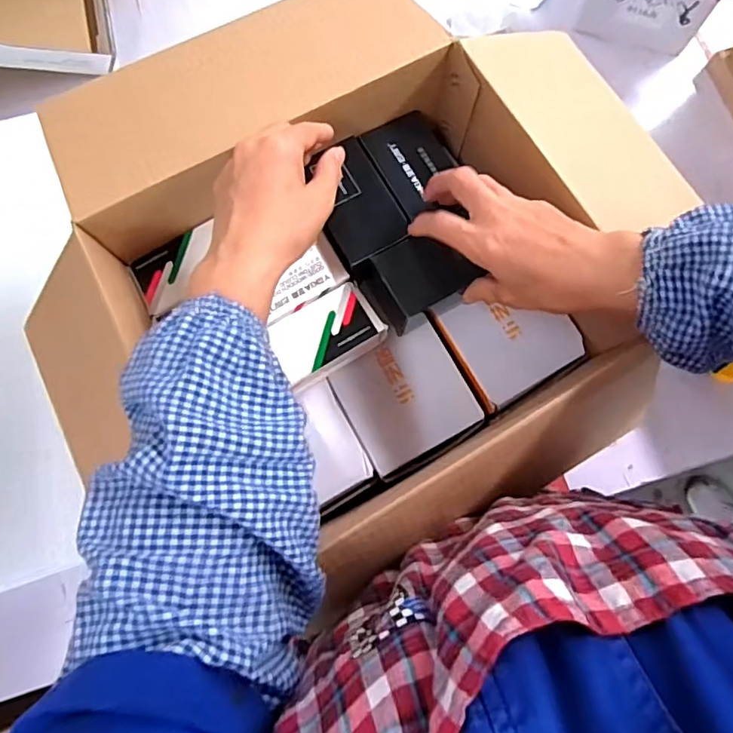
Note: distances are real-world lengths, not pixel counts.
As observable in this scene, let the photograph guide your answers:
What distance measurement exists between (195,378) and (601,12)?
71.0 centimetres

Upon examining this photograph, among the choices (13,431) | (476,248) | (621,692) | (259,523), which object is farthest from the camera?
(13,431)

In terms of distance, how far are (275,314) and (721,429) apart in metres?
0.499

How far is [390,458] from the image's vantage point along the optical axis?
446 mm

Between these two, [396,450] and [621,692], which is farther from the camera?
[396,450]

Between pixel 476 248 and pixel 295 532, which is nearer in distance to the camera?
pixel 295 532

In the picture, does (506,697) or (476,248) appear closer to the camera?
(506,697)

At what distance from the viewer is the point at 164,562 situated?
270 millimetres

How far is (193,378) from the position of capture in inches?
10.65

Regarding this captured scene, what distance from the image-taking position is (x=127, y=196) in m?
0.365

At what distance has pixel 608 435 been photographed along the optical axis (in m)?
0.428

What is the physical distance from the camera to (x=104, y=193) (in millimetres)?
366

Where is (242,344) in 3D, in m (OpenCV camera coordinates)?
(-0.065, -0.014, 0.288)

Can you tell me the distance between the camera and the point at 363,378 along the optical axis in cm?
45.1

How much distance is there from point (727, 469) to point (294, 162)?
143.4cm

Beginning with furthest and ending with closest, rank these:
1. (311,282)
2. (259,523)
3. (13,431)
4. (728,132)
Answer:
(728,132) > (13,431) > (311,282) > (259,523)

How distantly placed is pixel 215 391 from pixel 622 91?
2.323 feet

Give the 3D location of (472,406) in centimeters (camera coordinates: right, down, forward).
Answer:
(8.5, 2.7, 45.0)

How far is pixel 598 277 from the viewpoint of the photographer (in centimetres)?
32.3

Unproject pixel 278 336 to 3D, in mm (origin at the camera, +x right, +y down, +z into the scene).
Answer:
(-68, -27, 424)

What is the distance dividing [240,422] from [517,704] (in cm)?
16.1

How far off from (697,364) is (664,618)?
15.9 centimetres

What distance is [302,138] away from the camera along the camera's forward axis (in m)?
0.332
